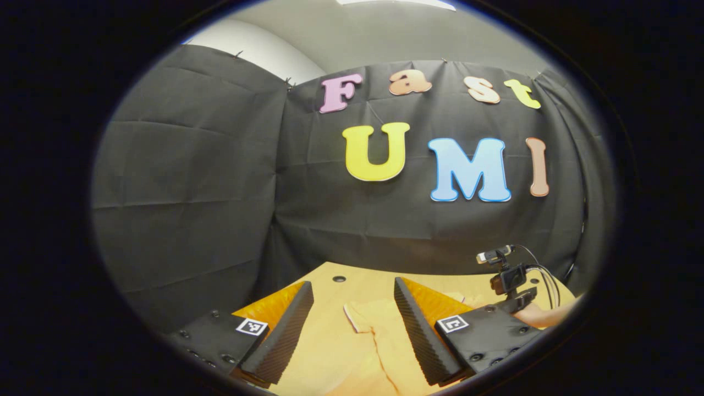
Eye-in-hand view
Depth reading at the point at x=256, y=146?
101.2cm
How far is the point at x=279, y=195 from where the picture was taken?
108.8cm
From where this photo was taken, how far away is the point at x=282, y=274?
104.2cm
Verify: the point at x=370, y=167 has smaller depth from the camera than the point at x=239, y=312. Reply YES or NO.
NO
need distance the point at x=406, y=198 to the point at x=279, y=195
79.4cm
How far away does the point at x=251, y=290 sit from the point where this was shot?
83.4cm
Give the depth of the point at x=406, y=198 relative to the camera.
78.5cm
